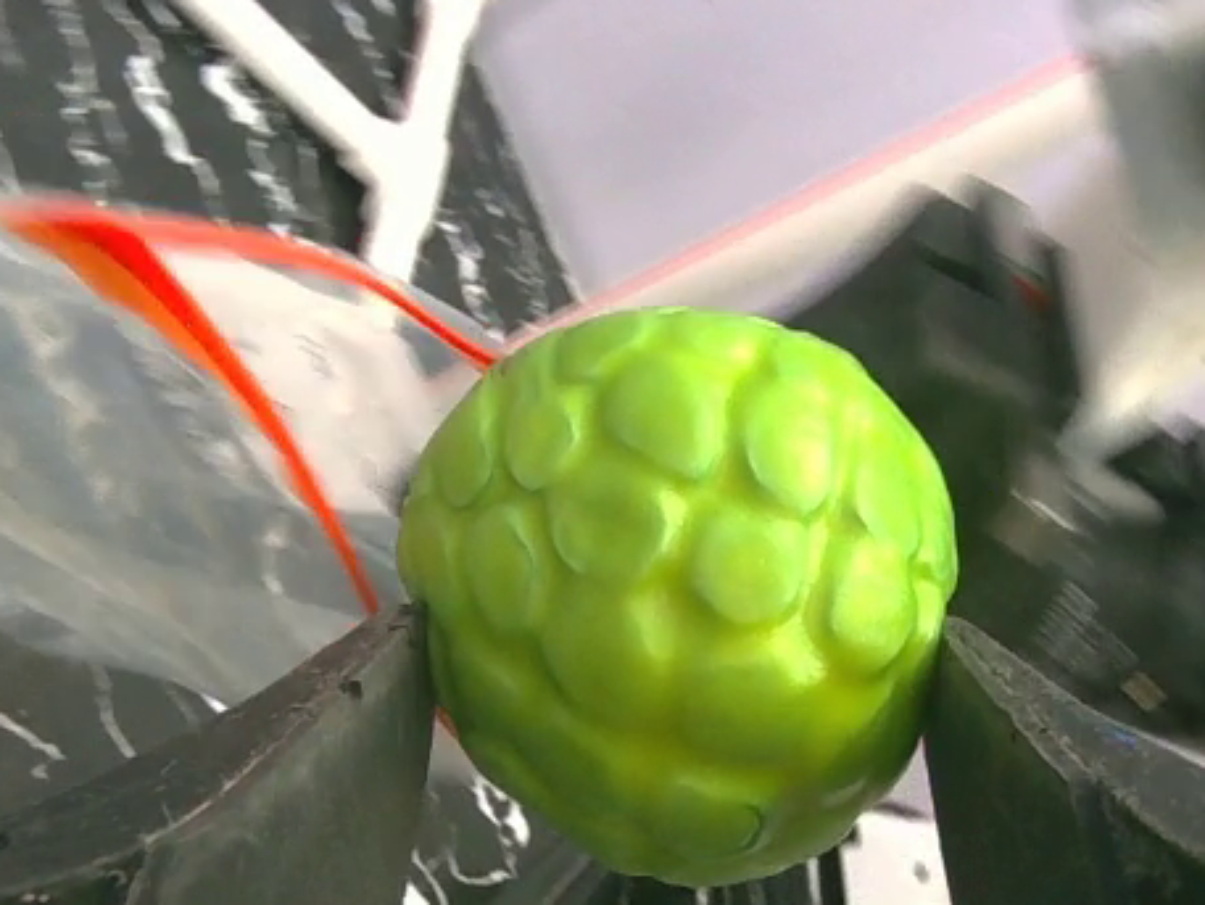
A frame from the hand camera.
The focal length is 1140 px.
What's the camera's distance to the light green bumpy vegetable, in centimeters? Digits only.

12.5

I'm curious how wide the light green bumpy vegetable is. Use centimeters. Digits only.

6.6

